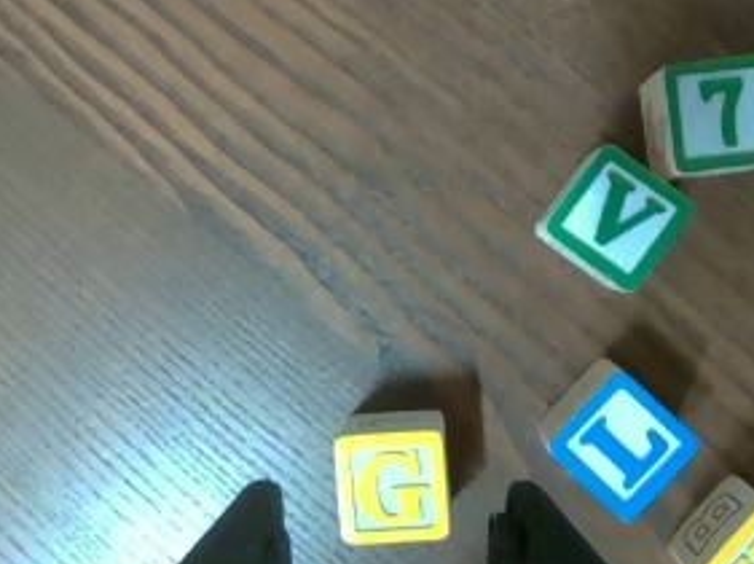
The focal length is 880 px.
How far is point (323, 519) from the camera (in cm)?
27.2
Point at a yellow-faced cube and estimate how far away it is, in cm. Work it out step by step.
Pixel: (390, 447)
Edges: (336, 482), (446, 475)
Size in pixels = √((446 − 336)² + (482 − 475)²) = 110 px
True size ≈ 3.0 cm
Distance = focal length × true size ÷ size in pixels = 880 × 3.0 ÷ 110 = 24.0 cm
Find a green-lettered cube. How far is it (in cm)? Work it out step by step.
Pixel: (618, 218)
Edges: (580, 267), (650, 172)
Size in pixels = √((650 − 580)² + (267 − 172)²) = 118 px
True size ≈ 3.2 cm
Distance = focal length × true size ÷ size in pixels = 880 × 3.2 ÷ 118 = 23.9 cm
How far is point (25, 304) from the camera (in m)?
0.281
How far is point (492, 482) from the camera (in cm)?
26.8
